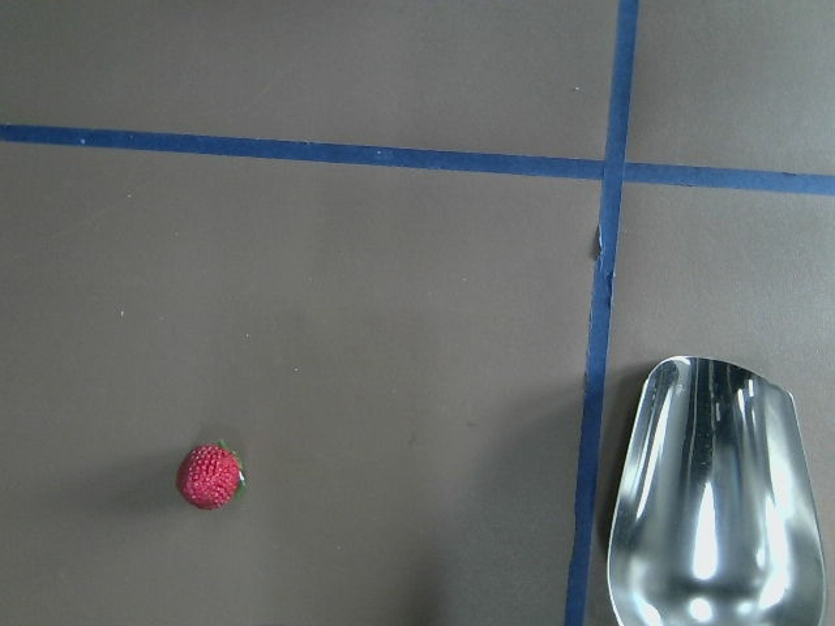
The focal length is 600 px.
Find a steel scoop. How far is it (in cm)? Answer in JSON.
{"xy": [714, 541], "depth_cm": 28.9}
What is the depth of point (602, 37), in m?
0.31
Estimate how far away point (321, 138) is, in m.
0.32
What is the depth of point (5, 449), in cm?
33.3
